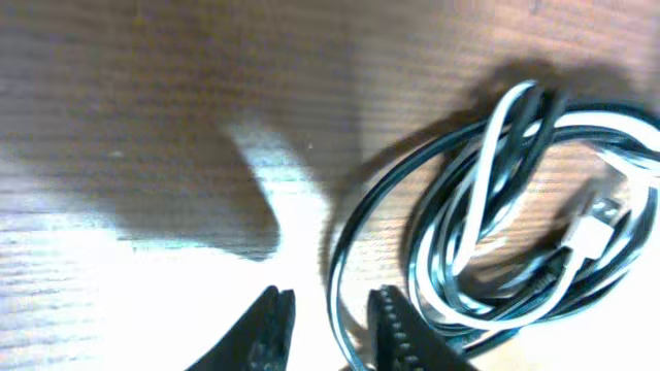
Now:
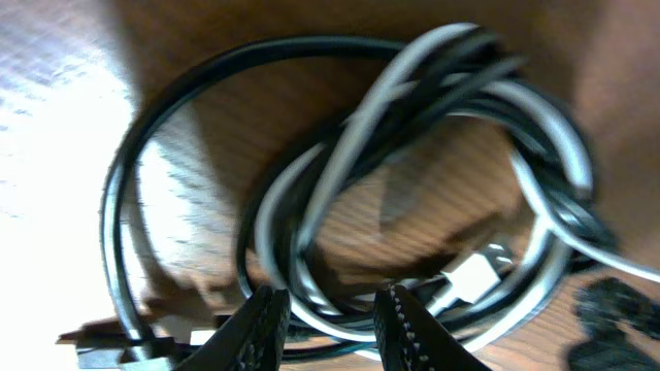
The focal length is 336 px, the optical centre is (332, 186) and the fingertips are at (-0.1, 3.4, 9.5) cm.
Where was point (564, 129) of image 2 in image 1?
[630, 120]
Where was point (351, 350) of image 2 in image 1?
[507, 337]
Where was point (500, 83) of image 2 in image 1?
[565, 115]
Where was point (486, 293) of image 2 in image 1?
[607, 245]
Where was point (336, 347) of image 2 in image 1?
[495, 337]
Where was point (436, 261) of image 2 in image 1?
[554, 235]
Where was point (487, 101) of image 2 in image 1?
[562, 131]
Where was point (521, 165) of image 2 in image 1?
[604, 153]
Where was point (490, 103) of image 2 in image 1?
[565, 131]
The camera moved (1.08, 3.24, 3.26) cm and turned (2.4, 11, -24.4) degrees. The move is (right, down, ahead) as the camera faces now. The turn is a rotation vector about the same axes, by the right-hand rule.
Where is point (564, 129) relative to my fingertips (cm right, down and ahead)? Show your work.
In image 1: (630, 120)
Lens distortion: small
With the camera's turn undone = (630, 120) rotated by (-2.4, -11, 24.4) degrees = (530, 241)
Disparity in y = 241 − 129 = 112 px
Pixels from centre = 241 − 186 = 55 px
Depth = (focal length × move down − pixels from centre × move ahead) ÷ disparity = (336 × 3.24 − 55 × 3.26) ÷ 112 = (1088.64 − 179.3) ÷ 112 = 909.34 ÷ 112 = 8.1 cm
Right of the camera = (x − centre x) × depth ÷ focal length = (564 − 332) × 8.1 ÷ 336 = 5.6 cm
Down from the camera = (y − centre y) × depth ÷ focal length = (129 − 186) × 8.1 ÷ 336 = -1.4 cm
From the fingertips = (right, down, depth) − fingertips = (5.6, -1.4, 8.1) − (-0.1, 3.4, 9.5) = (5.7, -4.8, -1.4) cm
Between the fingers? no
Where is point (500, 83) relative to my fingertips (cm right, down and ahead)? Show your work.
In image 1: (565, 115)
Lens distortion: small
With the camera's turn undone = (565, 115) rotated by (-2.4, -11, 24.4) degrees = (485, 215)
Disparity in y = 215 − 83 = 132 px
Pixels from centre = 215 − 186 = 29 px
Depth = (focal length × move down − pixels from centre × move ahead) ÷ disparity = (336 × 3.24 − 29 × 3.26) ÷ 132 = (1088.64 − 94.54) ÷ 132 = 994.1 ÷ 132 = 7.5 cm
Right of the camera = (x − centre x) × depth ÷ focal length = (500 − 332) × 7.5 ÷ 336 = 3.8 cm
Down from the camera = (y − centre y) × depth ÷ focal length = (83 − 186) × 7.5 ÷ 336 = -2.3 cm
From the fingertips = (right, down, depth) − fingertips = (3.8, -2.3, 7.5) − (-0.1, 3.4, 9.5) = (3.9, -5.7, -2.0) cm
Between the fingers? no
